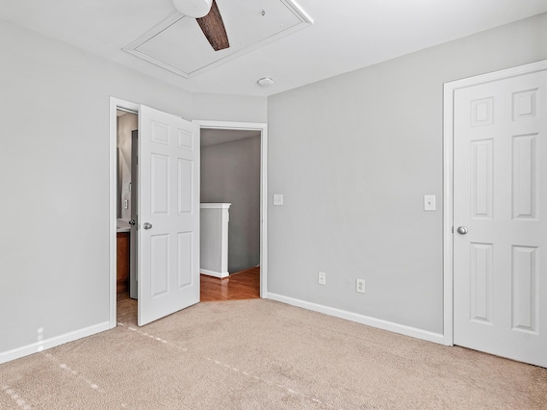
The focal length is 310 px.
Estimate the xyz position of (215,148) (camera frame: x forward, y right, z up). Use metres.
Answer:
(6.26, -1.20, 1.16)

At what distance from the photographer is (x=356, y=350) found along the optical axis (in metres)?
2.36

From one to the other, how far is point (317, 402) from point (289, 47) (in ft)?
8.36

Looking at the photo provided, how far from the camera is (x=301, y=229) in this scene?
3394 millimetres

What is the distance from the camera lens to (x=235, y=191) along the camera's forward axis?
6.04 metres

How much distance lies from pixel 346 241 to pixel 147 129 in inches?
86.2

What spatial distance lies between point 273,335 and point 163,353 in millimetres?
899

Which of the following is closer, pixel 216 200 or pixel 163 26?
pixel 163 26

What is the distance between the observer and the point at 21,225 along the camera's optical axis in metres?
2.20

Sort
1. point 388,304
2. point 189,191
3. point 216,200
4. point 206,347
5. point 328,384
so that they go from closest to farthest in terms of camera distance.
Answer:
point 328,384 < point 206,347 < point 388,304 < point 189,191 < point 216,200

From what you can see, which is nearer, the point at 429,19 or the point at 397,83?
the point at 429,19

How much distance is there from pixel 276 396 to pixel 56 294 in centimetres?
188

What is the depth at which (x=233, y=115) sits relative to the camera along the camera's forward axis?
11.8 ft

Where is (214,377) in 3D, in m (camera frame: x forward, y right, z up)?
(1.95, -0.38, -1.11)

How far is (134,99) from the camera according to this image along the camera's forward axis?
2.95 m

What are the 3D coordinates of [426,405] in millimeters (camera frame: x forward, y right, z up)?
(1721, 845, -1114)

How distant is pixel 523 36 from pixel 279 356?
9.46ft

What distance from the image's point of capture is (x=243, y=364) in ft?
6.98

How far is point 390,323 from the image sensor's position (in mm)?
2763

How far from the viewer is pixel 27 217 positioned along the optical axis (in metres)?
2.23

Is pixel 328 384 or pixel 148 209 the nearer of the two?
pixel 328 384

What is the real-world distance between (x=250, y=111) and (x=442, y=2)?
213cm

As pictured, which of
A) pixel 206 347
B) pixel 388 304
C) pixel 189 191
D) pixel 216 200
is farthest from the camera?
pixel 216 200
